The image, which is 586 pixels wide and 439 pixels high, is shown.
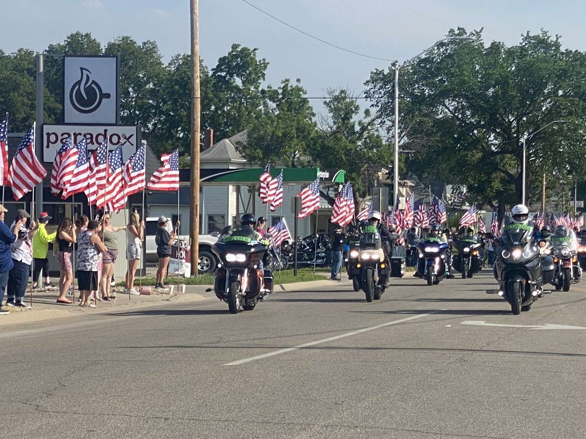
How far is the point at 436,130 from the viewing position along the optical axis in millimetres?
62902

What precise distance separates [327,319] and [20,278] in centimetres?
559

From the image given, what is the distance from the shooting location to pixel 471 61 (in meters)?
64.8

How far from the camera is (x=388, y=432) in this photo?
6.97 metres

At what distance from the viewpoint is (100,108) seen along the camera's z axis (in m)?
23.7

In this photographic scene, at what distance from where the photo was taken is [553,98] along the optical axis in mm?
60164

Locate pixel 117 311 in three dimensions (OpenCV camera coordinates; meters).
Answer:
(-3.27, 1.72, 17.62)

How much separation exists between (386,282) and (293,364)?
991cm

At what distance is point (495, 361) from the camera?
420 inches

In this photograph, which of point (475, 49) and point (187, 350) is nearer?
point (187, 350)

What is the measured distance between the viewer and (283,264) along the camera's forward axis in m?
34.5

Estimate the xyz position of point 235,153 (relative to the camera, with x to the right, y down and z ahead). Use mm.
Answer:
(-3995, -4578, 65852)

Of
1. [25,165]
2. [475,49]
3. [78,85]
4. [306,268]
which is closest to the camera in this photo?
[25,165]

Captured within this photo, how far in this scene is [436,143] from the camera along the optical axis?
62.8 meters

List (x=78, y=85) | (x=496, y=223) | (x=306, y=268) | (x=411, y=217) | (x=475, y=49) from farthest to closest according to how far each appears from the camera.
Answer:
(x=475, y=49)
(x=496, y=223)
(x=411, y=217)
(x=306, y=268)
(x=78, y=85)

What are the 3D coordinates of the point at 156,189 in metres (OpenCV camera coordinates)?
(-3.62, -0.79, 25.06)

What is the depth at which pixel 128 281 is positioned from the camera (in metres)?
20.2

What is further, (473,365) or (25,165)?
(25,165)

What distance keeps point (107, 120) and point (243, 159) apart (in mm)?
40889

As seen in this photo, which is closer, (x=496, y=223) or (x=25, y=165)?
(x=25, y=165)

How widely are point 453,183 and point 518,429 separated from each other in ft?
198

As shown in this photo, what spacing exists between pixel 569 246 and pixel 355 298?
6.00 meters

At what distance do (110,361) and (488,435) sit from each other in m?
5.02
